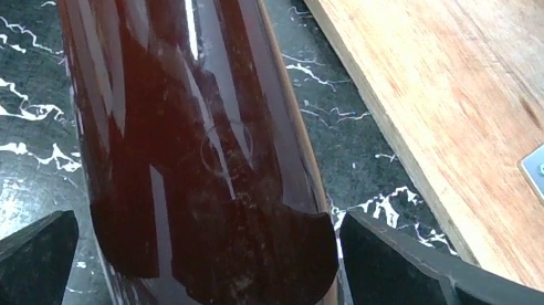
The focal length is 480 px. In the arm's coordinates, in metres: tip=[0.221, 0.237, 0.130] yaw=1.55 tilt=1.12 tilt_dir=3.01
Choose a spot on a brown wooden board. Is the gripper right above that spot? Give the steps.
Brown wooden board: at (487, 43)
Spot straight below the gripper: (207, 219)
Gap right in the image ≈ 0.214 m
Gap up in the image ≈ 0.131 m
Image right, in the arm's axes = (cos(yaw), sin(yaw)) = (cos(1.55), sin(1.55)) = (0.021, 1.000)
Image up, in the arm's axes = (-sin(yaw), cos(yaw)) = (-1.000, 0.021)
Move = gap right × image right + gap up × image up = 0.214 × (0.021, 1.000) + 0.131 × (-1.000, 0.021) = (-0.127, 0.217) m
New position = tip + move = (0.221, 0.237) + (-0.127, 0.217) = (0.094, 0.454) m
Distance to move = √((-0.127)² + 0.217²) = 0.251 m
Lined up (within 0.02 m)? 0.251 ≥ 0.02, so no
